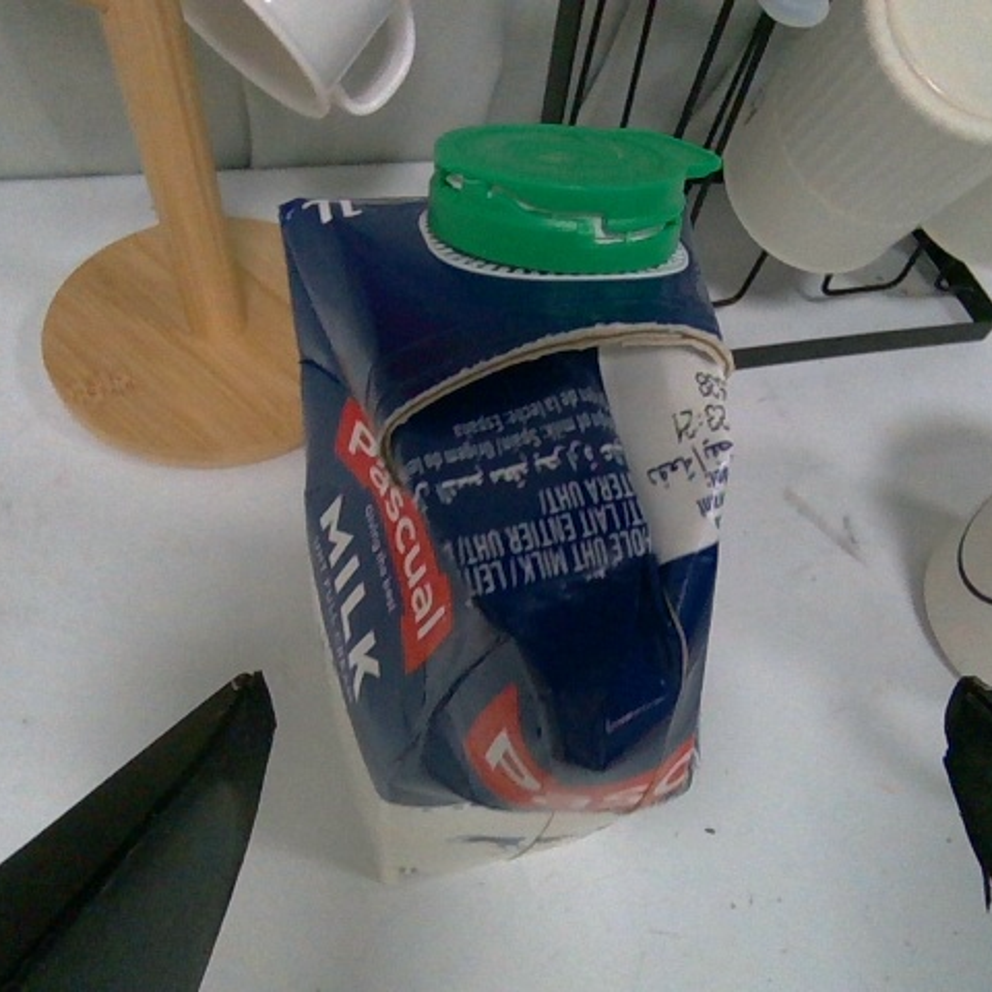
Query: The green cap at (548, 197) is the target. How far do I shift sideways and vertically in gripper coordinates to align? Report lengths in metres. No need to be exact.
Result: The sideways and vertical offset from the gripper's axis to the green cap at (548, 197) is 0.01 metres to the left and 0.05 metres up.
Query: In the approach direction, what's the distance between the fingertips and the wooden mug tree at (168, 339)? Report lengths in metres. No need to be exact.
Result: 0.22 metres.
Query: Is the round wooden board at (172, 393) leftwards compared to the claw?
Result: yes
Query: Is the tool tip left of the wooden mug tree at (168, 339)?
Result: no
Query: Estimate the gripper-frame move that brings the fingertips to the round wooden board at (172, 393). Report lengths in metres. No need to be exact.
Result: Shift 0.13 metres to the left, 0.04 metres down and 0.20 metres forward.
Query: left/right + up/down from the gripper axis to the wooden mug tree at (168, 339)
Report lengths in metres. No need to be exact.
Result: In the tool frame, pointing the fingers straight at the wooden mug tree at (168, 339) calls for a shift of 0.14 metres to the left and 0.03 metres down.
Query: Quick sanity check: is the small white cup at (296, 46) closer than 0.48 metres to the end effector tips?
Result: yes
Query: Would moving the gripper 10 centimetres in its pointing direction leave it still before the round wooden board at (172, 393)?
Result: yes
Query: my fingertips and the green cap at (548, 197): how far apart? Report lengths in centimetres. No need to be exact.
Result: Around 6 centimetres, I'd say.
